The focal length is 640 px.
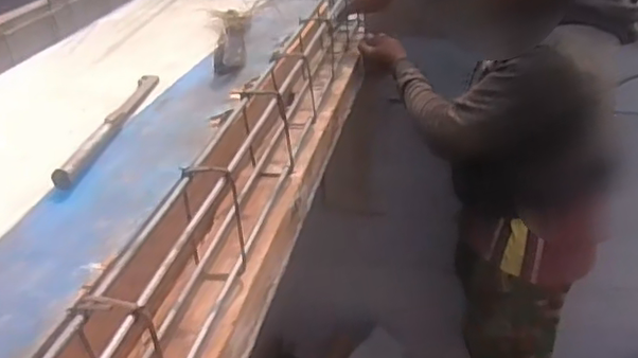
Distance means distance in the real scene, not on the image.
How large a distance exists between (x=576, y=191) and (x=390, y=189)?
2.042 feet

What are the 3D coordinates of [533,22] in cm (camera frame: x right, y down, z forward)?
(40.5, -29.5, 121.2)

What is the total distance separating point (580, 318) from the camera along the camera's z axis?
2292 millimetres

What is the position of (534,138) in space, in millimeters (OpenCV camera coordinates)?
(417, -79, 1240)

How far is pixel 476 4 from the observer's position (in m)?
1.288

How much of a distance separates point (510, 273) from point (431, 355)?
0.642m

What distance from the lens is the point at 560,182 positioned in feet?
4.378

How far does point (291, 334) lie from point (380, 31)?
0.968 m

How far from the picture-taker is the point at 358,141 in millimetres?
1850

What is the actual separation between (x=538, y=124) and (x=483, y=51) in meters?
0.213

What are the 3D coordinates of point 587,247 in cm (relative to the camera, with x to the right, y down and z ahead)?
(60.7, 15.5, 145.0)

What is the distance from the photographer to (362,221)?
1936mm

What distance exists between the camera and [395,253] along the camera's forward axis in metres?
1.949

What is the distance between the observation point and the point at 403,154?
71.93 inches

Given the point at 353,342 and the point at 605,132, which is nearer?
the point at 605,132

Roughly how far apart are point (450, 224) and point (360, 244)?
28.2 centimetres

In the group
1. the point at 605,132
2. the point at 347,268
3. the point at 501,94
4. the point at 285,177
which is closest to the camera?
the point at 285,177

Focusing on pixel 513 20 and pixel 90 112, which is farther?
pixel 513 20

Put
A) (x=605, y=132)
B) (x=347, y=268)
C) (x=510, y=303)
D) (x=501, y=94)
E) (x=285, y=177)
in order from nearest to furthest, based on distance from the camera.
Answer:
(x=285, y=177), (x=501, y=94), (x=605, y=132), (x=510, y=303), (x=347, y=268)

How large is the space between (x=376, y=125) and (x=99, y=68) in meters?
0.835

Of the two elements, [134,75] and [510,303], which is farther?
[510,303]

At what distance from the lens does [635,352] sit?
7.202ft

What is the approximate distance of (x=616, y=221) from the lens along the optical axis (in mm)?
2131
